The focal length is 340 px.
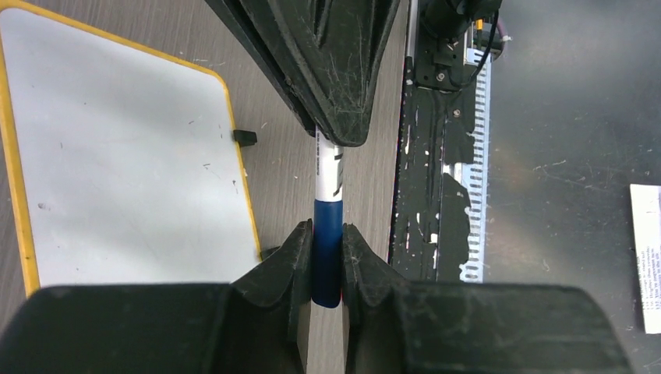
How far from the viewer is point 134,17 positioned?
1.363ft

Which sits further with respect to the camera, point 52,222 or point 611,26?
point 611,26

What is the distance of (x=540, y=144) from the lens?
0.486 metres

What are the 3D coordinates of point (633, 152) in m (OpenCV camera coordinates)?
(0.466, -0.057, 0.512)

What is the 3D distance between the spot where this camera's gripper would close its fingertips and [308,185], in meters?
0.278

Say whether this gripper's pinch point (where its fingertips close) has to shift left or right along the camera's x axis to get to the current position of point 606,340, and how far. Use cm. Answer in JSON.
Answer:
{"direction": "right", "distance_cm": 2.8}

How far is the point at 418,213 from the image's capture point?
1.457ft

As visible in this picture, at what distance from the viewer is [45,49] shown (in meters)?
0.233

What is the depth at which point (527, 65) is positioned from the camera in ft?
1.645

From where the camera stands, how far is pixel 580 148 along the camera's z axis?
497 millimetres

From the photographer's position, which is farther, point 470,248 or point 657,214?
point 657,214

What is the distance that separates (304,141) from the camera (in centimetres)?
43.1

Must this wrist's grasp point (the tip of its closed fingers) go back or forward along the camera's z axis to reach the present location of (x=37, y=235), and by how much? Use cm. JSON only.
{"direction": "forward", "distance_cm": 5.5}

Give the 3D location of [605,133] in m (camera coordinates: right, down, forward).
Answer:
(0.420, -0.085, 0.508)

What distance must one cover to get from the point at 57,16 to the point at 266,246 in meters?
0.282

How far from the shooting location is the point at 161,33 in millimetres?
419

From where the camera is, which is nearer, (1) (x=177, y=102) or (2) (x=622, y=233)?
(1) (x=177, y=102)

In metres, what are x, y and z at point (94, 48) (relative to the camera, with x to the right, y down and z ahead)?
(-0.187, -0.112, 0.265)

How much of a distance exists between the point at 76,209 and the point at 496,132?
0.490 meters

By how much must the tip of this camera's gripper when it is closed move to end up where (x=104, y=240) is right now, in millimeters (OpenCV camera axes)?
(-159, 19, 89)

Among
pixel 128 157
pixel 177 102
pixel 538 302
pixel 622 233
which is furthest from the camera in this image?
pixel 622 233

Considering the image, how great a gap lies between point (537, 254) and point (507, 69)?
0.270m

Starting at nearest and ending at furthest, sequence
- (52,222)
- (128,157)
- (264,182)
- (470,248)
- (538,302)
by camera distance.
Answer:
1. (538,302)
2. (52,222)
3. (128,157)
4. (264,182)
5. (470,248)

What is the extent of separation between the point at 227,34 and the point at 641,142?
24.98 inches

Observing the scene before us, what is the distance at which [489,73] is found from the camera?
19.25 inches

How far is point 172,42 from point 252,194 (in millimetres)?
217

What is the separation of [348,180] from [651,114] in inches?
19.85
